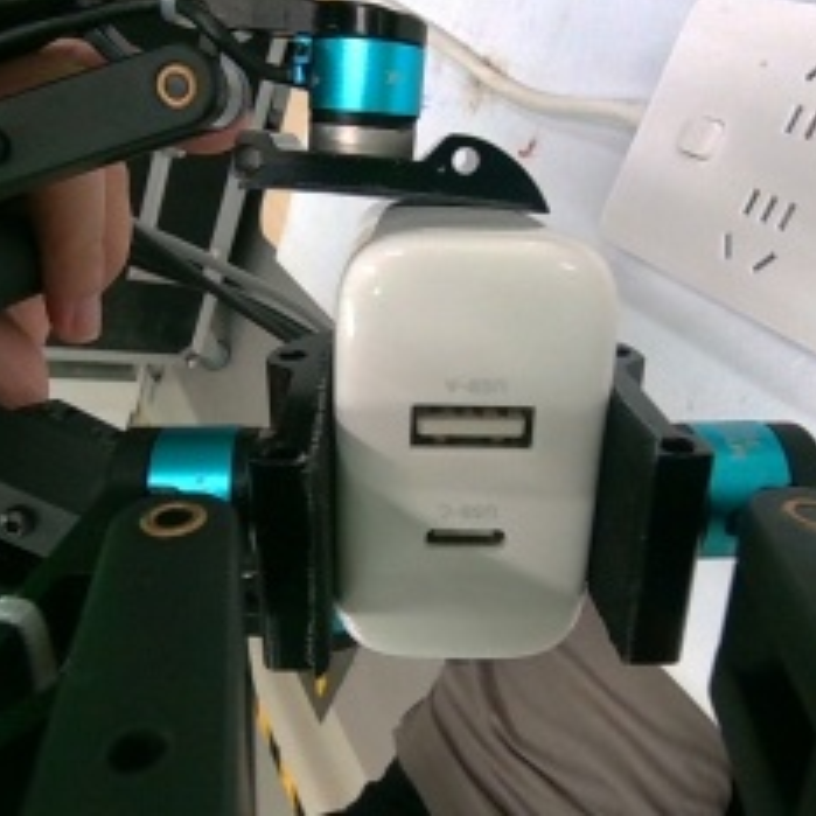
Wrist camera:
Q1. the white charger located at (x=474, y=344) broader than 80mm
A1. Nope.

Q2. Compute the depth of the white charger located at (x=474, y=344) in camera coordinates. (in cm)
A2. I'd say 8.9cm.

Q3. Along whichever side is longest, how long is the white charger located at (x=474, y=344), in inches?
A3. About 2.2in.

